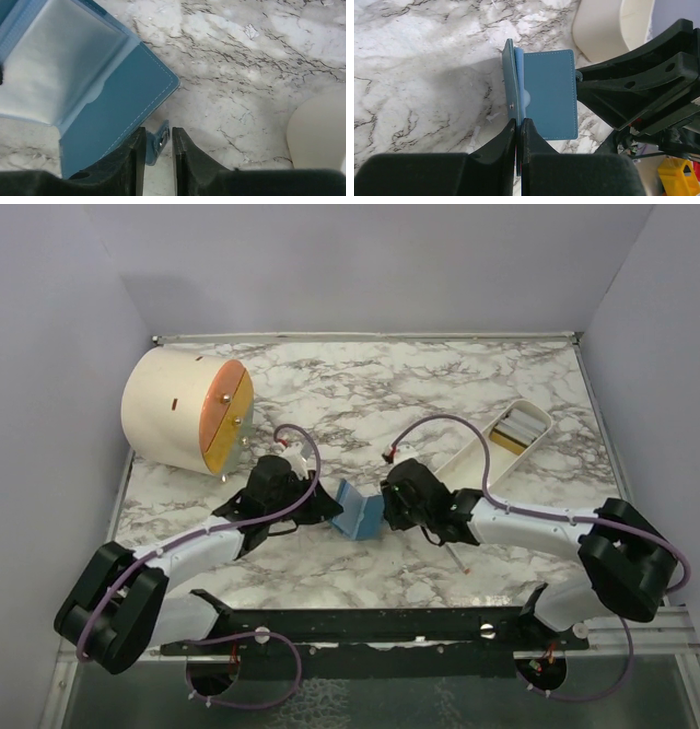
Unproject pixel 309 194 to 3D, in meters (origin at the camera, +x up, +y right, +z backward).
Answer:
(-0.014, 0.020, -0.032)

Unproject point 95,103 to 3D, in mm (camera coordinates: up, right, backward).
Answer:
(-4, -55, -159)

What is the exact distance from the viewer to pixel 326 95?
0.159m

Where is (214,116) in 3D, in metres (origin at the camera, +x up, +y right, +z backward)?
(-0.015, 0.034, -0.181)

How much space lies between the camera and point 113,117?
0.143 metres

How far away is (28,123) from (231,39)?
0.193 m

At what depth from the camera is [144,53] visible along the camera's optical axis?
0.492 ft

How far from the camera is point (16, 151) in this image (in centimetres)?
20.7

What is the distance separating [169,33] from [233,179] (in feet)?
0.519

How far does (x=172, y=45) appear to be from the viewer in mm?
179

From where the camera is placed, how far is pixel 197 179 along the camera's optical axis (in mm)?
64

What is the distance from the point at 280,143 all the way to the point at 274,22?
0.093m

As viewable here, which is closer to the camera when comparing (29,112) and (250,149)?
(29,112)

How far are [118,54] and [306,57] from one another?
138mm

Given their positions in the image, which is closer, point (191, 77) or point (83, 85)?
point (83, 85)

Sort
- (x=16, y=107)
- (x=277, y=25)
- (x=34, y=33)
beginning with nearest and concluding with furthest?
(x=34, y=33)
(x=16, y=107)
(x=277, y=25)

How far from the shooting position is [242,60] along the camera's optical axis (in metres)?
0.174

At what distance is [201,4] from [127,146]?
0.406 feet

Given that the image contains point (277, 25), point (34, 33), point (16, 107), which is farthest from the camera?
point (277, 25)

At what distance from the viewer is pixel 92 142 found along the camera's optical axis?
14.6 centimetres

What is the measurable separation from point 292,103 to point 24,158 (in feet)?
0.793

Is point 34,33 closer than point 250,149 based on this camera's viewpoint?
Yes

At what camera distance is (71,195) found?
0.043m
